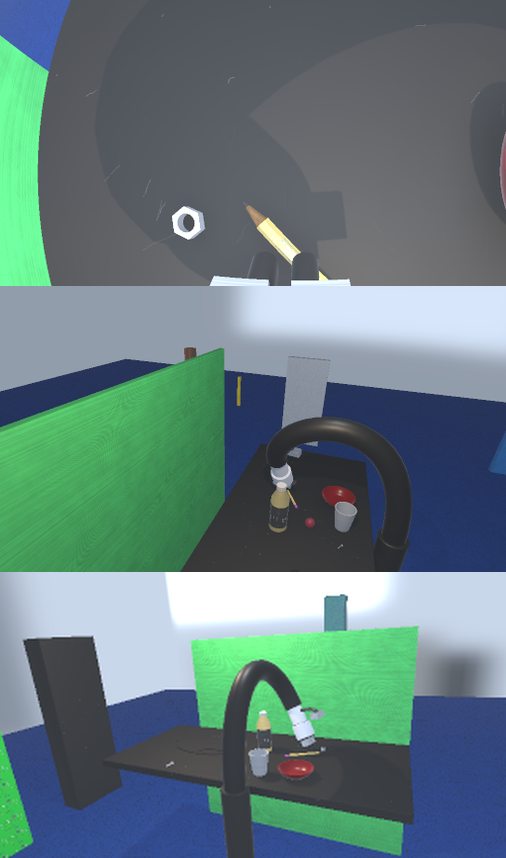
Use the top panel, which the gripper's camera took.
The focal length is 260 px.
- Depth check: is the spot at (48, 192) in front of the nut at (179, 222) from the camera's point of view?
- No.
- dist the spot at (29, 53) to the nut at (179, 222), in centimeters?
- ~193.8 cm.
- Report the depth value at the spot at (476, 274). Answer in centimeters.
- ~10.9 cm.
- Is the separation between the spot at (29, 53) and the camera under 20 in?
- No.
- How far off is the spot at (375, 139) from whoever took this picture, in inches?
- ~5.6 in.
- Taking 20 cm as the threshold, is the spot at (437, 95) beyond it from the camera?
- No.
